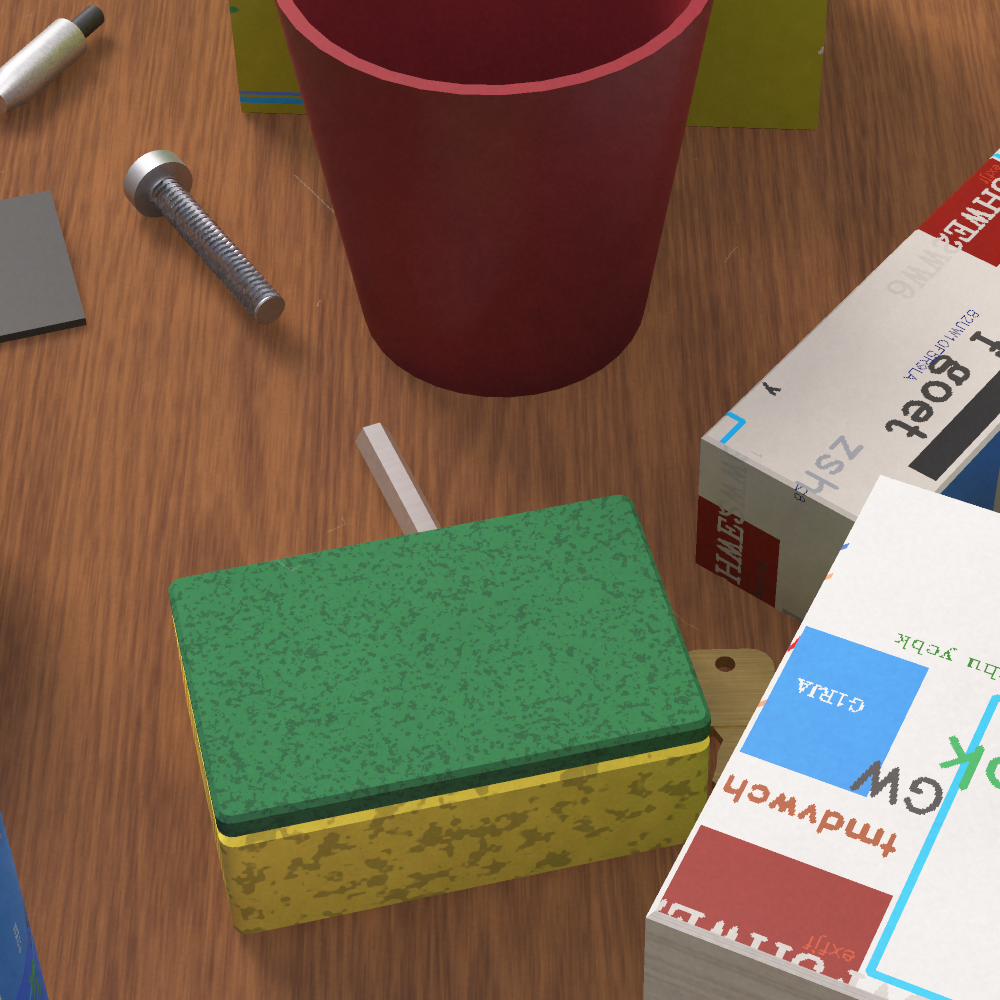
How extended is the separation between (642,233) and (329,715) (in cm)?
13.9

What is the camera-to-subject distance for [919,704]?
32.2cm

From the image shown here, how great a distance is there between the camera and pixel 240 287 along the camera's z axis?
624 mm

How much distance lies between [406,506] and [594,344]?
5.9 centimetres

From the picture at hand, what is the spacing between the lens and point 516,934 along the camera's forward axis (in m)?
0.519

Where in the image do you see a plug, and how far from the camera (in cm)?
[46,58], 68.1 cm

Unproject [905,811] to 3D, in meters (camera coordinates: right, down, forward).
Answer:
(0.045, 0.034, 0.312)

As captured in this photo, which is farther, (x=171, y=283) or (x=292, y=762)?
(x=171, y=283)

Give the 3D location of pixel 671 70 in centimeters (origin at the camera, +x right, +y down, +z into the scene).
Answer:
(3.4, -8.4, 55.2)

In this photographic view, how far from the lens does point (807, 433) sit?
550 millimetres

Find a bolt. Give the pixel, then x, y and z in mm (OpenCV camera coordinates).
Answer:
(172,200), at (-75, -68, 642)

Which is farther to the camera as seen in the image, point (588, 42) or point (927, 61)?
point (927, 61)

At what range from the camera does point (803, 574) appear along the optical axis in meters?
0.556

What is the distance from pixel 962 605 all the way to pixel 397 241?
0.873 feet

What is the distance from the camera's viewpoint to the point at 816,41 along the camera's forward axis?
650 millimetres

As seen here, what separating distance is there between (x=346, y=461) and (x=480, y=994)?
0.136m

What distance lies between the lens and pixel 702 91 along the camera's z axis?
26.12 inches

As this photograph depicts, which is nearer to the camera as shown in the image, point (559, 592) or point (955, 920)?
point (955, 920)

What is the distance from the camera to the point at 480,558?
1.744 ft
